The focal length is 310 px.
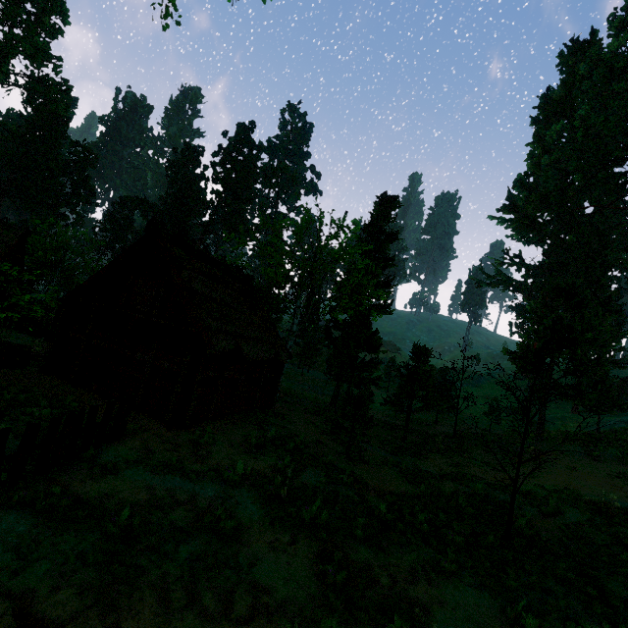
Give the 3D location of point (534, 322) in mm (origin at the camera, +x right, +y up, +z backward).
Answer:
(16224, -614, -23125)

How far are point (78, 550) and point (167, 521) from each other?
1.58 m

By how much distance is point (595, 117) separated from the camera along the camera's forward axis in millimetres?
40125

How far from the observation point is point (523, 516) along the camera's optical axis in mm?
10188

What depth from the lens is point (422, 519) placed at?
8125mm

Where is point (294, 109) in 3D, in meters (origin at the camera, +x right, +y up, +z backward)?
(-4.31, 46.10, -70.75)

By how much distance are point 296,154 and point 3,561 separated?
3011 inches

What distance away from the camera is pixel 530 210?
175ft

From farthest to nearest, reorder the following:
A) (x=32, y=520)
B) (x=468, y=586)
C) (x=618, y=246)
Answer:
(x=618, y=246)
(x=468, y=586)
(x=32, y=520)

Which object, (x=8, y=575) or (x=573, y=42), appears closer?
(x=8, y=575)

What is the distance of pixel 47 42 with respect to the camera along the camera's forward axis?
46625 mm

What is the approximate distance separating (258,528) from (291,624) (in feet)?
7.94

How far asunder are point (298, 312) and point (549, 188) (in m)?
51.7

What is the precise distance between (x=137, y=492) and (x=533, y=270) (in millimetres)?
70121

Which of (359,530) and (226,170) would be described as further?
(226,170)

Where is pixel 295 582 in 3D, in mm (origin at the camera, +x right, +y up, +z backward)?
(-324, -4791, -5605)

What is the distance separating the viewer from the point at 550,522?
9.97 m

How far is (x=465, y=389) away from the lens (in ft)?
173

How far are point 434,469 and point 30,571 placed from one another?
14.8 meters

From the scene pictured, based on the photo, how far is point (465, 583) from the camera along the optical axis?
6.32 meters

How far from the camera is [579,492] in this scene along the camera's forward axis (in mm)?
12547

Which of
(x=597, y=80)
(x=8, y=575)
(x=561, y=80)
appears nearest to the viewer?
(x=8, y=575)
